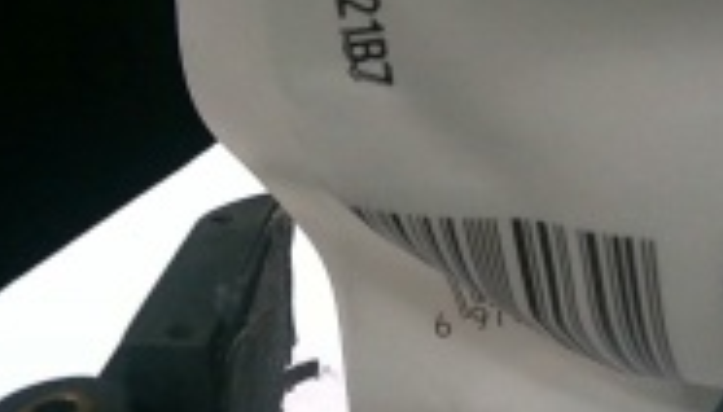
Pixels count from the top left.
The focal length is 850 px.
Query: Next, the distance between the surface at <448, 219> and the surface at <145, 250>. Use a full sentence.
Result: A straight line from the surface at <448, 219> to the surface at <145, 250> would be 363 mm long.
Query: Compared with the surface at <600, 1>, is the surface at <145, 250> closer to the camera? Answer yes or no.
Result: No.
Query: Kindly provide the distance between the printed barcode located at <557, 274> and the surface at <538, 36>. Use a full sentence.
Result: The distance from the printed barcode located at <557, 274> to the surface at <538, 36> is 21 mm.
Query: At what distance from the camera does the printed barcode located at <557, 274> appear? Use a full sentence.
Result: In this image, the depth of the printed barcode located at <557, 274> is roughly 73 mm.
